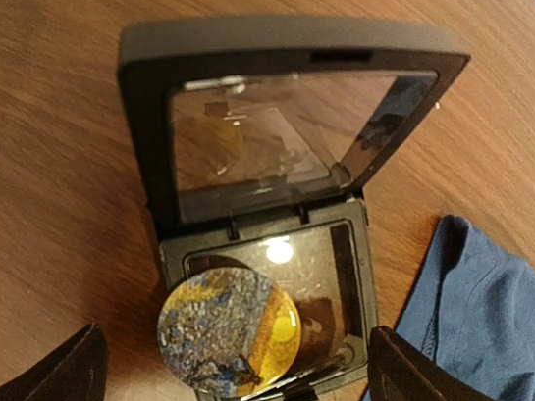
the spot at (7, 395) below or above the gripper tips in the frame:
Below.
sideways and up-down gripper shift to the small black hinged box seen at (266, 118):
Right 0.5 centimeters, up 7.2 centimeters.
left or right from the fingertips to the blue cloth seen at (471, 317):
Right.
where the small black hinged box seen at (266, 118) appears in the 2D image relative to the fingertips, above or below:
Above.
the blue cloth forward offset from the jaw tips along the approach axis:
1.7 centimeters.
